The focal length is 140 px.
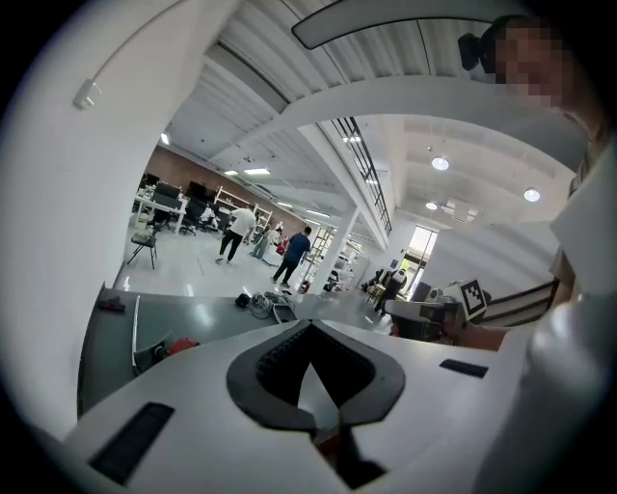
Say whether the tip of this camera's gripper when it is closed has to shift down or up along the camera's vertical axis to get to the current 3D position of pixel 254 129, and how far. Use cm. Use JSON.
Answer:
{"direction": "up", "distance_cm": 221.7}

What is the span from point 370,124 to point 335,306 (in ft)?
16.476

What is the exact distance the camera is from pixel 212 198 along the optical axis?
5.285 m

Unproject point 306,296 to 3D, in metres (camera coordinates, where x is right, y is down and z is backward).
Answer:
(-0.063, 1.091, -3.161)

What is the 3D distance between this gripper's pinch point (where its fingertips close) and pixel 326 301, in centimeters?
357.2

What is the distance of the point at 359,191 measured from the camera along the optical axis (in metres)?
3.131

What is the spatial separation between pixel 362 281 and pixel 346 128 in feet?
24.030

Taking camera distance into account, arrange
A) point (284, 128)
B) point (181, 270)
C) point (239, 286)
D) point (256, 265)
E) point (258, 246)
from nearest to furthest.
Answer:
1. point (284, 128)
2. point (181, 270)
3. point (239, 286)
4. point (256, 265)
5. point (258, 246)

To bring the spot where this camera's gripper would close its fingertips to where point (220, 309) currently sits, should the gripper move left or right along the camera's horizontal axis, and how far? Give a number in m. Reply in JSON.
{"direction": "left", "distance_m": 1.069}

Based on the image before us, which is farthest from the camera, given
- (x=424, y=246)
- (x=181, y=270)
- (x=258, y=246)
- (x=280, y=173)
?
(x=424, y=246)

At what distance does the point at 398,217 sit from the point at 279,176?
6.850 meters

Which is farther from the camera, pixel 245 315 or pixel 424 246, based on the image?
pixel 424 246

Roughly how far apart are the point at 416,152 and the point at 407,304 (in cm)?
635.5

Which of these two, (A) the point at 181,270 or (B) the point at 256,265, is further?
(B) the point at 256,265

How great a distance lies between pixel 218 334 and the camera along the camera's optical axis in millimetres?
1154

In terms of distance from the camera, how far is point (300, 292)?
4013 millimetres

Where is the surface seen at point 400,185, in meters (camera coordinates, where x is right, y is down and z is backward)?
(4.338, -2.959, -5.913)

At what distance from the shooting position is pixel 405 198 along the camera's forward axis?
7.035 meters

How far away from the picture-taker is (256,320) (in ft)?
5.434

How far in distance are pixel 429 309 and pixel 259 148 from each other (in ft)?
12.628

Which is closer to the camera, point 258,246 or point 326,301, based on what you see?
point 326,301

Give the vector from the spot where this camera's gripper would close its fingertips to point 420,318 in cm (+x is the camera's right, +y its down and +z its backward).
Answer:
(17.1, 6.0, -7.5)

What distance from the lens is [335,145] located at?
77.40 inches

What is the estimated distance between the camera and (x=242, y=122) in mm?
2006

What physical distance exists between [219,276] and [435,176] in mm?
7905

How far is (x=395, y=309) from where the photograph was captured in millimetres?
214

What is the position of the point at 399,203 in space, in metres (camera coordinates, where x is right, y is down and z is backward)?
(4.964, -2.469, -7.026)
